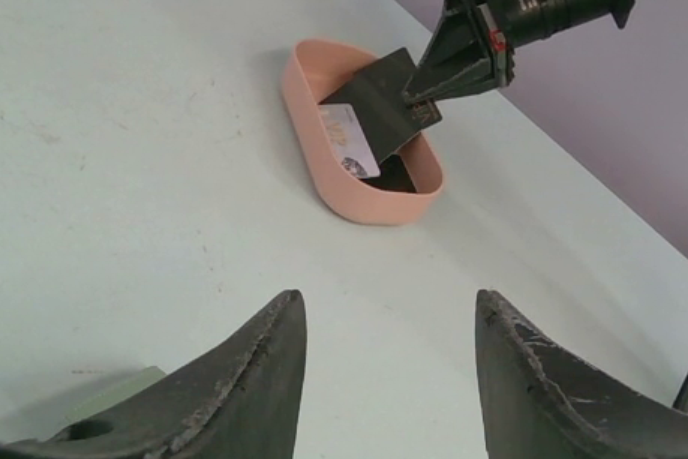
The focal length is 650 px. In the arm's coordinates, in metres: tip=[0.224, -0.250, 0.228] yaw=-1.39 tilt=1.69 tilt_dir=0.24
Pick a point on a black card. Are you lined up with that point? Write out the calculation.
Black card: at (390, 120)
Going straight down, the gripper lands: below the picture
Gap right in the picture: about 0.082 m
Gap up in the picture: about 0.376 m
Picture right, in the arm's axes = (cos(yaw), sin(yaw)) = (cos(-1.39), sin(-1.39)) = (0.180, -0.984)
Picture up, in the arm's axes = (-sin(yaw), cos(yaw)) = (0.984, 0.180)
Move = gap right * picture right + gap up * picture up = 0.082 * (0.180, -0.984) + 0.376 * (0.984, 0.180) = (0.385, -0.013) m
New position = tip + move = (0.224, -0.250) + (0.385, -0.013) = (0.609, -0.263) m
Distance to move = sqrt(0.385^2 + (-0.013)^2) = 0.385 m
Lined up (within 0.02 m)? 0.385 >= 0.02, so no
